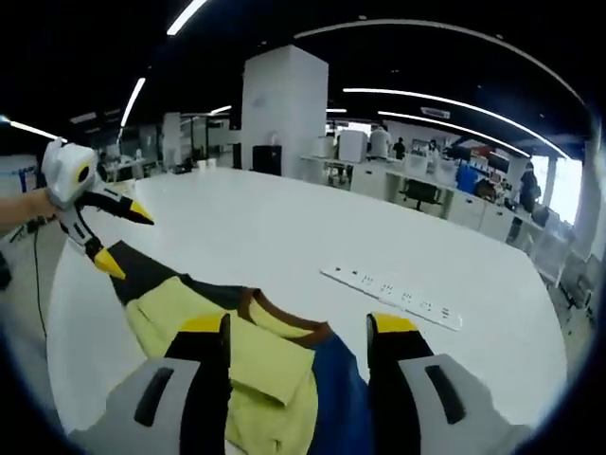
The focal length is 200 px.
Prompt: depth check: the long white power strip @ (x=393, y=299) beyond the table @ (x=275, y=227)? Return a boolean.
Response: False

Prompt: How far into the scene is the collar @ (x=284, y=318), counting from the camera? (Unit: mm) Just the number.
Response: 267

Prompt: does the camera sit more than 3000 millimeters from the surface at (x=436, y=127)
Return a boolean.
Response: True

Prompt: How much distance separates the camera from the white pillar @ (x=284, y=104)? (Unit: mm) Just the number.
Response: 2422

Prompt: Length of the straight line joining the collar @ (x=284, y=318) and the table @ (x=275, y=227)? (Unit: mm) Just the number.
Response: 306

Prompt: Camera distance of the surface at (x=329, y=200)? (Unit: mm) Just the number.
Response: 790

